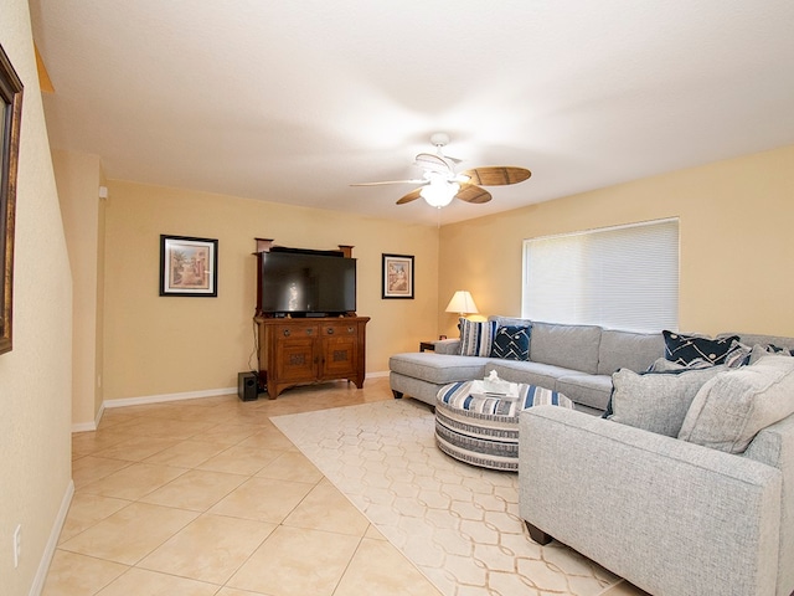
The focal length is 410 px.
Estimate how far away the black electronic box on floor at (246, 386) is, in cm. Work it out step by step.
Edges: (248, 371), (248, 401)
Real size ≈ 33.3 cm
Apparent size = 401 − 371 = 30 px
Depth = focal length × real size ÷ apparent size = 410 × 33.3 ÷ 30 = 455.1 cm
